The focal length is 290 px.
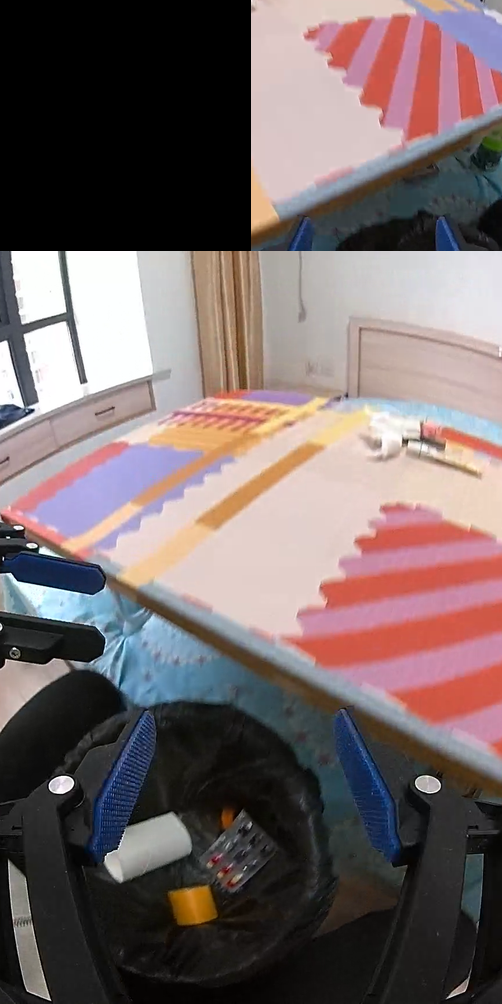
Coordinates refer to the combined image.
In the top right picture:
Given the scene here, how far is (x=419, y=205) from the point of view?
0.476m

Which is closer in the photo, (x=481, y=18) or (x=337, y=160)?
(x=337, y=160)

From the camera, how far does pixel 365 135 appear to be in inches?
8.13

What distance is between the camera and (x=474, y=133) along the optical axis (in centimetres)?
23.3

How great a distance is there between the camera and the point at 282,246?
90 millimetres

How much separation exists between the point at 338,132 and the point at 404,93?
0.076 meters

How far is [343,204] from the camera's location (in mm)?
176

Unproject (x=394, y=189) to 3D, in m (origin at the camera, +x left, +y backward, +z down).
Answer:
(-0.031, -0.488, 0.109)

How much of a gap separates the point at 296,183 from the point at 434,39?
0.252 m

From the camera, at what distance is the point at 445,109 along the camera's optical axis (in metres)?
0.246

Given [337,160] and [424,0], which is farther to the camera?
[424,0]

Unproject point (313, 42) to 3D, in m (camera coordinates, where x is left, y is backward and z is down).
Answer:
(0.065, -0.286, -0.086)

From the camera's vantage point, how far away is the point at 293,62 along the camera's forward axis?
25.6 cm

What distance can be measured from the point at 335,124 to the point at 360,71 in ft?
0.237

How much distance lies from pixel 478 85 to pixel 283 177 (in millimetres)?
212

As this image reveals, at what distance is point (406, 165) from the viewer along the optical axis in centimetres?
19.6

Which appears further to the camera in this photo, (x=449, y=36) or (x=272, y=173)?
(x=449, y=36)
